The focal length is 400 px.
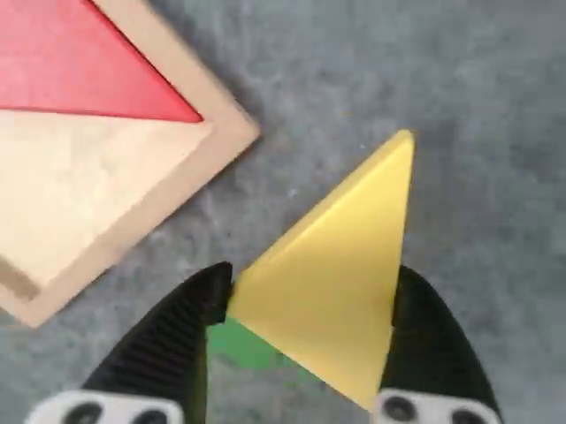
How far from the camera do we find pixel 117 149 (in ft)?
0.448

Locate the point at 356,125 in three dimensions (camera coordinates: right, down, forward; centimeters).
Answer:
(2.7, -2.7, 13.6)

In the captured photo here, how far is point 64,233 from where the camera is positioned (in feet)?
0.482

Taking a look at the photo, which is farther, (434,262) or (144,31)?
(434,262)

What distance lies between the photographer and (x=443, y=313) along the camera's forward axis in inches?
4.02

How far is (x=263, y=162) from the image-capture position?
0.464ft

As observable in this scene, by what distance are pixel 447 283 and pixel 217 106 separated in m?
0.114

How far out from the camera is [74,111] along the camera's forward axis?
0.412 feet

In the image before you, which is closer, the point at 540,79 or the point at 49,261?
the point at 540,79

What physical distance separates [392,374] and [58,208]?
0.405 feet

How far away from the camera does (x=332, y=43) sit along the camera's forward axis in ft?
0.413

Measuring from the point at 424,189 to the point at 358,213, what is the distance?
0.160 ft

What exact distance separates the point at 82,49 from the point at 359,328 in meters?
0.116

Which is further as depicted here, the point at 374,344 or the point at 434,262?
the point at 434,262

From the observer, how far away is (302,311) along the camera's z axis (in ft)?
0.390

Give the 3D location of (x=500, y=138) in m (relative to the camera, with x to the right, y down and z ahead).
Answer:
(0.075, -0.023, 0.137)

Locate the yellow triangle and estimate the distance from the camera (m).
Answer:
(340,256), 0.113 m

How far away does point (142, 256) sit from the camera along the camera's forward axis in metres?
0.157
